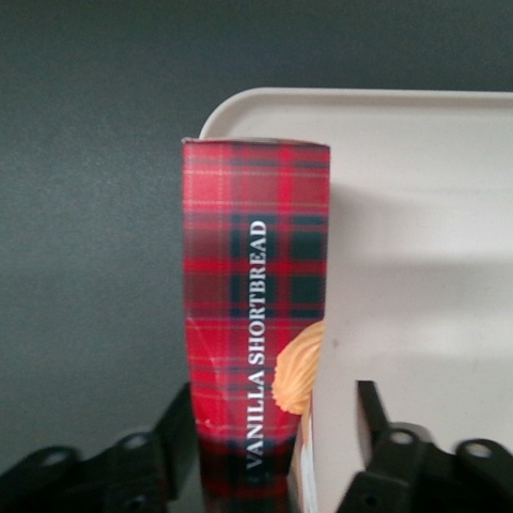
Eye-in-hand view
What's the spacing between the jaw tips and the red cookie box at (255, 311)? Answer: roughly 2.6 in
